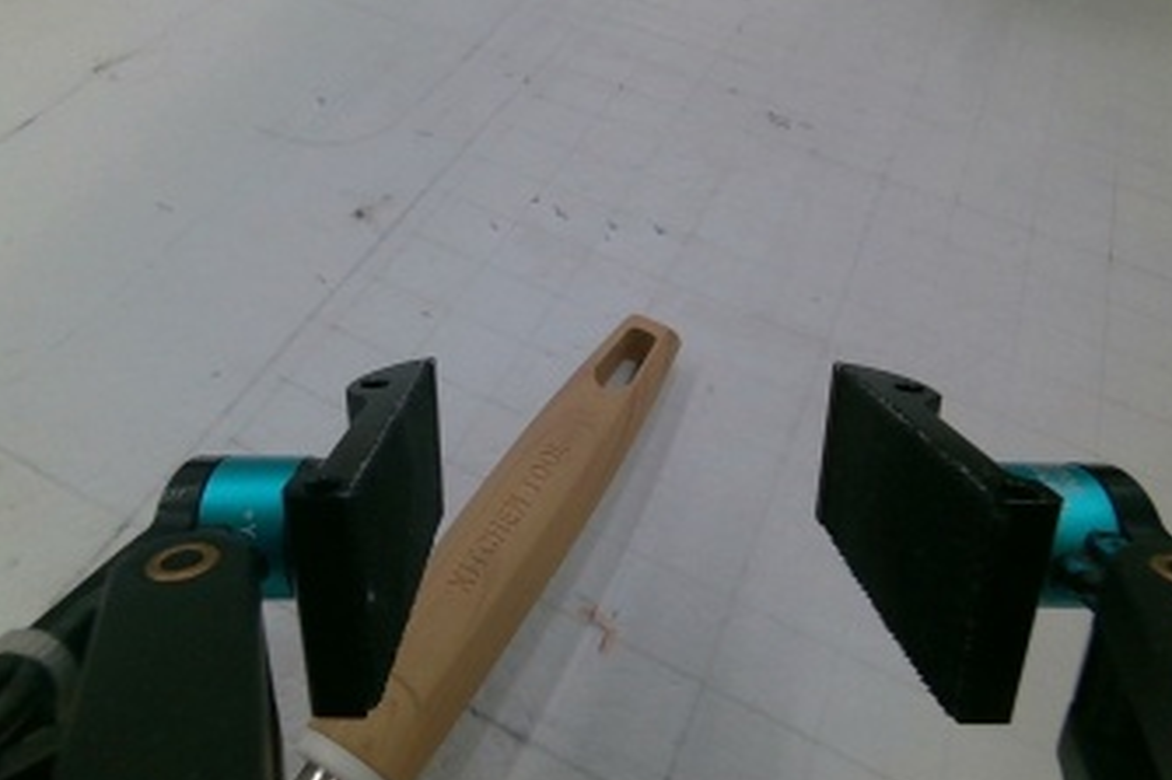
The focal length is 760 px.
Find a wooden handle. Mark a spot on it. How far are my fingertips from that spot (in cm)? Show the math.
Where the fingertips would meet: pixel (625, 431), depth ≈ 11.4 cm
Wooden handle: pixel (505, 543), depth ≈ 14.7 cm
Ahead = object depth - fingertip depth = 14.7 - 11.4 = 3.3 cm
Right of the fingertips ≈ -2.0 cm
Down from the fingertips ≈ 2.4 cm
Total distance = √(ahead² + right² + down²) = √(3.3² + (-2.0)² + 2.4²) = 4.5 cm
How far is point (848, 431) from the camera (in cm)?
9.3
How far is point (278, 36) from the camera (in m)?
0.273
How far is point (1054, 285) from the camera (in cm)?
22.5
